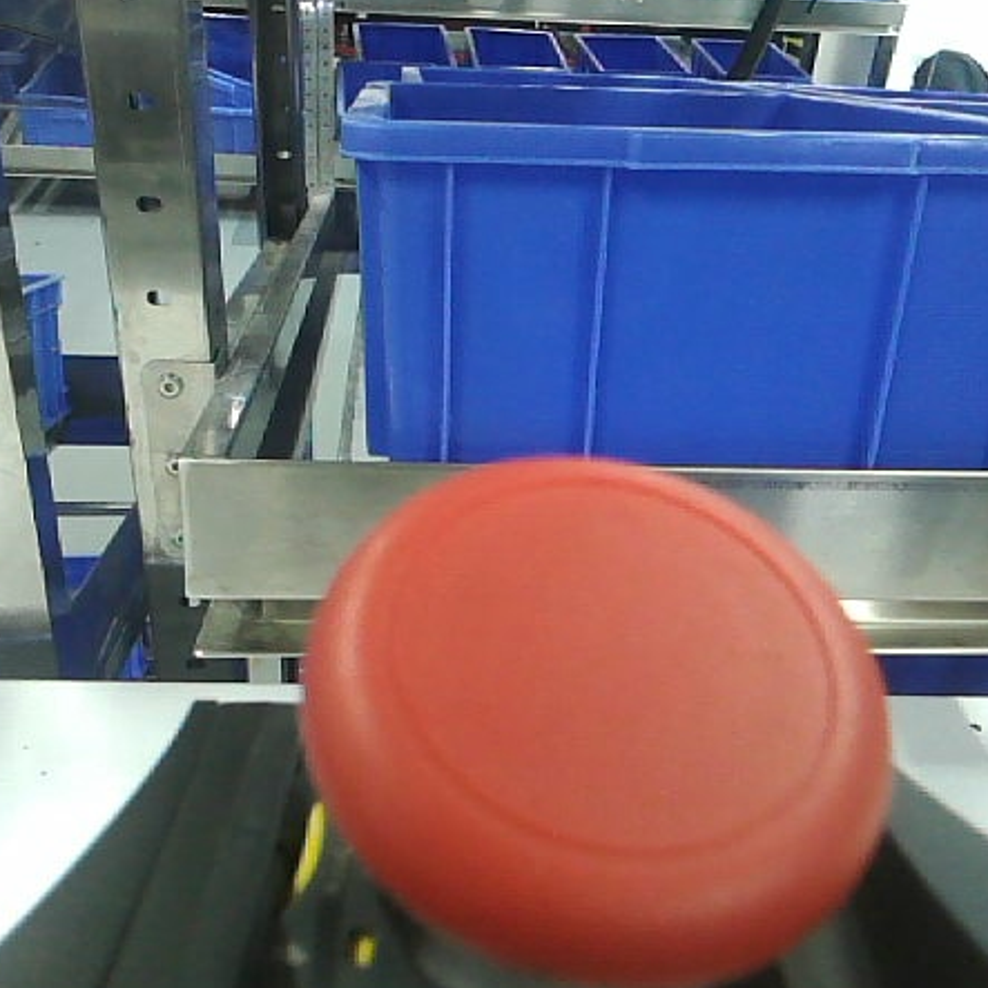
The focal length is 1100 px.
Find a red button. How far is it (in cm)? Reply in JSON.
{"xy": [603, 721], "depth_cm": 7.8}
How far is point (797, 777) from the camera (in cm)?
7.6
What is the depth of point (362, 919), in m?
0.09
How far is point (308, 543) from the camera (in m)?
0.51
